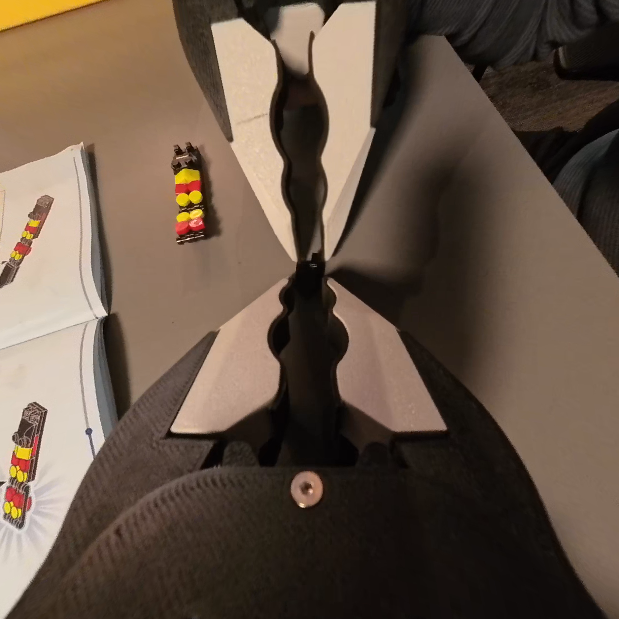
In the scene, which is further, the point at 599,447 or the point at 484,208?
the point at 484,208

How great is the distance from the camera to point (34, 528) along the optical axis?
0.121m

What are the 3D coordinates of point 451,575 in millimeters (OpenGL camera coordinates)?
(22, -41, -41)

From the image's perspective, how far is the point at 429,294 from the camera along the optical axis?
0.149m

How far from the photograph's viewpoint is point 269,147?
0.122 m

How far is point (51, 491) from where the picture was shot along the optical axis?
0.405 feet

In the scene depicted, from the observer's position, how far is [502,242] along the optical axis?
0.155 m

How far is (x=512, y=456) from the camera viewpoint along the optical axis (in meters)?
0.059

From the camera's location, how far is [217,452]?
6.1 centimetres

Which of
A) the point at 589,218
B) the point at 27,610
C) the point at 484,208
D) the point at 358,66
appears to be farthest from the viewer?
the point at 589,218

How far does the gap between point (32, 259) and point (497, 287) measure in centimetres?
27.4

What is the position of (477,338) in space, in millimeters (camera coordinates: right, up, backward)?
(90, -15, -141)

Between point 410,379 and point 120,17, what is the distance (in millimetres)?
378

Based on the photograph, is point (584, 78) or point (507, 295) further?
point (584, 78)

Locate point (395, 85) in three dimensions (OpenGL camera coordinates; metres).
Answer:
(0.062, 0.162, -0.192)

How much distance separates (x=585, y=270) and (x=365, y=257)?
12.1 centimetres

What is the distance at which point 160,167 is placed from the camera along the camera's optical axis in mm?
186

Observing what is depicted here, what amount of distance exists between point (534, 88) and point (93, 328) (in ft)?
5.369

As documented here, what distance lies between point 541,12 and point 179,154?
0.294m

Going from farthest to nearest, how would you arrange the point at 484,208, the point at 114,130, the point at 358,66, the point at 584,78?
the point at 584,78 > the point at 114,130 > the point at 484,208 > the point at 358,66

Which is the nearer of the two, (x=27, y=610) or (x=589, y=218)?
(x=27, y=610)

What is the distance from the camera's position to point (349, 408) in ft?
0.227

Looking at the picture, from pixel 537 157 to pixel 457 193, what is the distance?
0.820 feet
